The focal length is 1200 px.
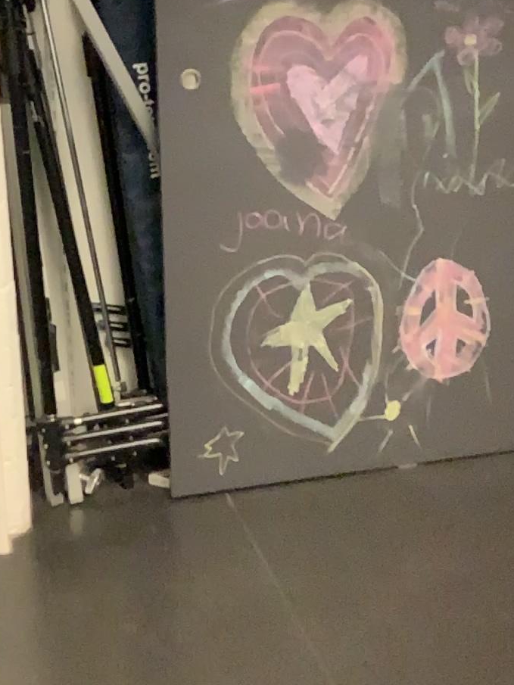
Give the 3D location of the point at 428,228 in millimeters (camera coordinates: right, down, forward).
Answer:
(420, -282, 2961)

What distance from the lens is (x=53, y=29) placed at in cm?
282

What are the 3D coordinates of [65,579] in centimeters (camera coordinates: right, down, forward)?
(-43, 53, 271)

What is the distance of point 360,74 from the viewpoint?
2763mm

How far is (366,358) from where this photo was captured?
120 inches

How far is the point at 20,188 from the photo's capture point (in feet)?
9.59

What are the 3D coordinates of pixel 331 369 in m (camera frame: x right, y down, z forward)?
(0.19, 0.07, 3.03)

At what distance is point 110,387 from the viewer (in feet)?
10.3

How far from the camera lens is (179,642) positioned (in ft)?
8.20

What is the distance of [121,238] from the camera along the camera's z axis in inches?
115

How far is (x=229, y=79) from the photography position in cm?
268

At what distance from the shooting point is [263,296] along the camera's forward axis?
115 inches
